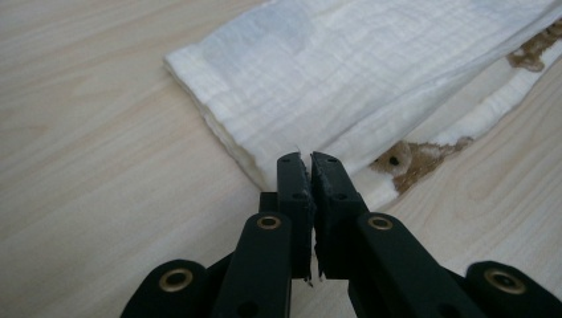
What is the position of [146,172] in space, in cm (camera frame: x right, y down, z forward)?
(-6.7, 0.7, 14.3)

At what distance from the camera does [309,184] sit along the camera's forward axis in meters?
0.090

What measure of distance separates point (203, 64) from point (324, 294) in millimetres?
140

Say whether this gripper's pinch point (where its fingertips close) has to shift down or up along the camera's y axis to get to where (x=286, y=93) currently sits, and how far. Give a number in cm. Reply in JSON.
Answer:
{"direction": "up", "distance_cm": 4.6}

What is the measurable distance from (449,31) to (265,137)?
0.159 metres

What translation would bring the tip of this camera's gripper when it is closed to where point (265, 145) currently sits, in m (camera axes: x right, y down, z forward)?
(-0.017, -0.014, 0.029)

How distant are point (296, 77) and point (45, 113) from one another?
14.1 cm

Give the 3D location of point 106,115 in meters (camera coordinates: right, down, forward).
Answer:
(-0.096, -0.024, 0.158)

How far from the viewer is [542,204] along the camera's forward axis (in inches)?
5.69

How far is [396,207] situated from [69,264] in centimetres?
15.1

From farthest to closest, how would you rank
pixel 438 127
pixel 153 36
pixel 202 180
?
pixel 153 36 > pixel 438 127 > pixel 202 180

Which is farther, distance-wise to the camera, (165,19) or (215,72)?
(165,19)

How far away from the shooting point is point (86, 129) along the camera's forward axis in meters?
0.153

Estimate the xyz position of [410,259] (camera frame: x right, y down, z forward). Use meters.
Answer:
(0.027, 0.021, 0.060)

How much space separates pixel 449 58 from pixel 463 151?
0.070 metres

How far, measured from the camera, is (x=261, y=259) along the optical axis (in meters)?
0.060

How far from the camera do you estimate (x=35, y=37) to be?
0.182m

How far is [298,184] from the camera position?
0.086 metres

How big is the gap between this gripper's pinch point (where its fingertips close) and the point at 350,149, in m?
0.036

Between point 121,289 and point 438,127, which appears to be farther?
point 438,127

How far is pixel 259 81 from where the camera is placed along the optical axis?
16.9 centimetres

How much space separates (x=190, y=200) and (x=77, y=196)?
0.054 metres

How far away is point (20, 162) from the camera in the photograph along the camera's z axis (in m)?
0.143

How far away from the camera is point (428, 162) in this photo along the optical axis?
150 millimetres

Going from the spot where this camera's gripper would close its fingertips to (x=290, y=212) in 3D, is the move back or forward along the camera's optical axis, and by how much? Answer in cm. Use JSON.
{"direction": "back", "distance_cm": 3.5}

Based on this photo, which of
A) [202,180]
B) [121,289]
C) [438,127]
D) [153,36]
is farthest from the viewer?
[153,36]
